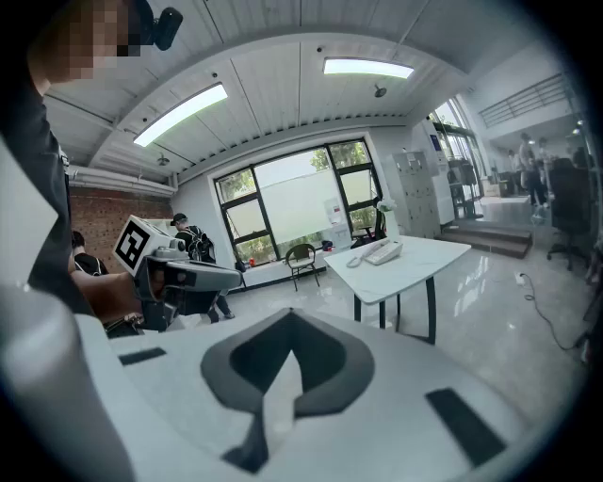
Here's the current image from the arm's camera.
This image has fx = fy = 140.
From the camera's viewpoint, the farther of the table at column 418, row 262 and the phone at column 382, row 251 is the phone.
As the crow flies, the phone at column 382, row 251 to the table at column 418, row 262 is 0.21 metres.
The surface at column 386, row 148 lies at roughly 2.48 metres from the camera.
